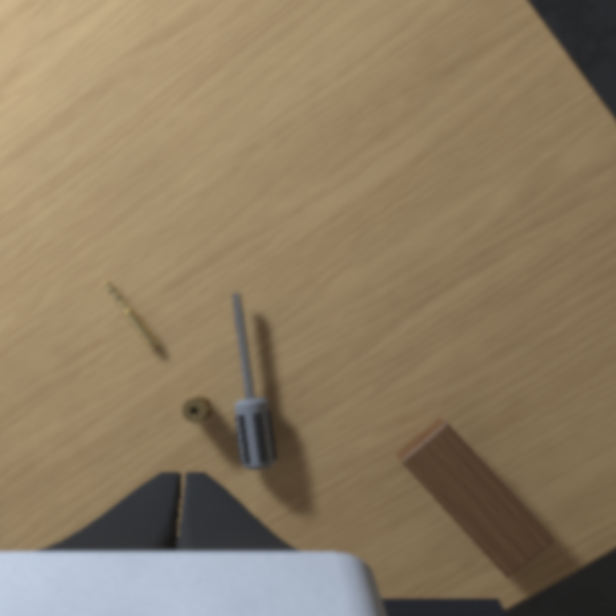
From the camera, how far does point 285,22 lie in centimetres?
47.9

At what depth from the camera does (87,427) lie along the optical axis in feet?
1.498

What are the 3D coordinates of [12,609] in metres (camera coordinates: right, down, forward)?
(-0.044, 0.045, 0.080)

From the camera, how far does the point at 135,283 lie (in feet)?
1.527

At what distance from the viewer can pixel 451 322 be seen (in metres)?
0.456

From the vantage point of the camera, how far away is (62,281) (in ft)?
1.534

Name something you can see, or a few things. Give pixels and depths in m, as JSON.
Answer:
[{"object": "gear", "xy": [194, 413], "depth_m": 0.439}, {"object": "screwdriver", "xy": [251, 409], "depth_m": 0.428}, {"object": "block", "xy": [474, 498], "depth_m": 0.412}, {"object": "plug", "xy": [133, 316], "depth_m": 0.454}]

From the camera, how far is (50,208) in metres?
0.473

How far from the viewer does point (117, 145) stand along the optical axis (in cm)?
47.5

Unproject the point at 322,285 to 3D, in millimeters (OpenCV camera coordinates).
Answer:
(9, -15, 461)

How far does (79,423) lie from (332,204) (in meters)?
0.262

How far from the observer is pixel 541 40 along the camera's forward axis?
471 millimetres
